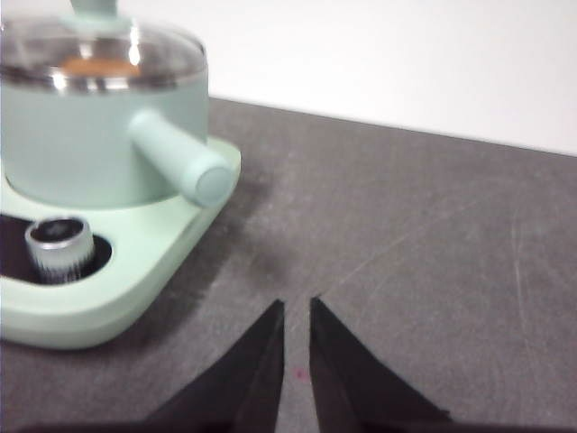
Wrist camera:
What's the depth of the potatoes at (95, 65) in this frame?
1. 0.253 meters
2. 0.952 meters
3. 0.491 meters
1.
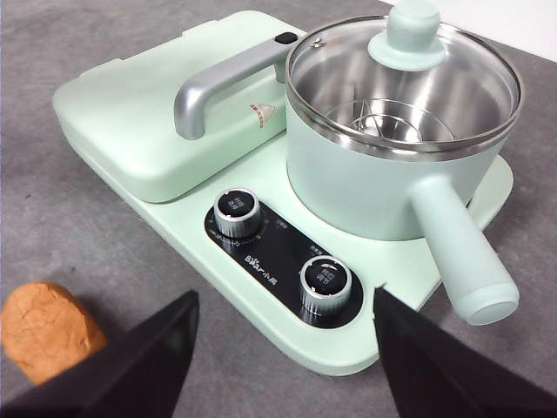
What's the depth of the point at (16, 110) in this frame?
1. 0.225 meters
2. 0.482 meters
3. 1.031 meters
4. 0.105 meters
2.
